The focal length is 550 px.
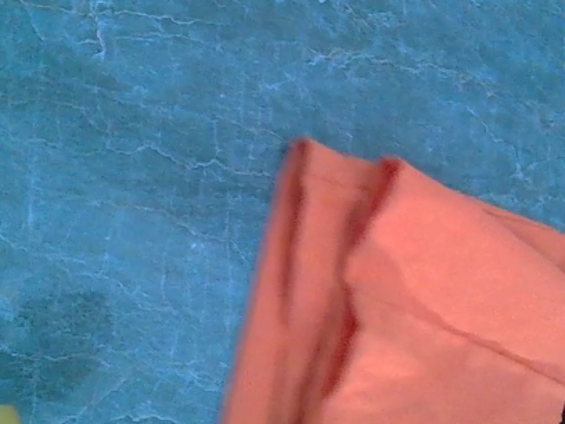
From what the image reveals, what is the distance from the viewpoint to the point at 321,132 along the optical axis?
251 mm

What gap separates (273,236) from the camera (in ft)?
0.762

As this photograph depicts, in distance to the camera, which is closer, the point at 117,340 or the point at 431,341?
the point at 117,340

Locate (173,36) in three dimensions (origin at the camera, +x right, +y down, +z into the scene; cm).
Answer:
(-4.3, -6.9, 21.4)

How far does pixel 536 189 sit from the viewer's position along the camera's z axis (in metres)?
0.341

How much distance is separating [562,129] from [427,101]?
0.131m

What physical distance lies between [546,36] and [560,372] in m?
0.214

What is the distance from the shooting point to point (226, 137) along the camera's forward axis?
0.224 metres

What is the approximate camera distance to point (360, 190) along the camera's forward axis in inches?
9.54

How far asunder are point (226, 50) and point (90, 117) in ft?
0.212

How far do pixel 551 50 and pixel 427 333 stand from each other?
0.732 ft

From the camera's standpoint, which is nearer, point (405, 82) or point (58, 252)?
point (58, 252)

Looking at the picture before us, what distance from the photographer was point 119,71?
0.201 meters

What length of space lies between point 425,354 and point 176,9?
0.623ft

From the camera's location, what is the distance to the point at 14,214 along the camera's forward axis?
179 millimetres

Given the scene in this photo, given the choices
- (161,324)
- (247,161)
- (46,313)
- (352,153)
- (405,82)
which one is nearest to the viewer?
(46,313)

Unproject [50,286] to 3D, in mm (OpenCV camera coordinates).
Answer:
(-79, 25, 183)

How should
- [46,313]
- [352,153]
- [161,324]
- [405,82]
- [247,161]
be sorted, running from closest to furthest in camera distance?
[46,313] → [161,324] → [247,161] → [352,153] → [405,82]

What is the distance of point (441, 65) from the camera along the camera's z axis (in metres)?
0.299

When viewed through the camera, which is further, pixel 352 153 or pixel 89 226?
pixel 352 153

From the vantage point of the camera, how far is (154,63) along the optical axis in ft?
0.685

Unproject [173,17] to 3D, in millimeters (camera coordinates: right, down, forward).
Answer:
(-43, -77, 214)

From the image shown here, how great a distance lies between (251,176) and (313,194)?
1.08 inches
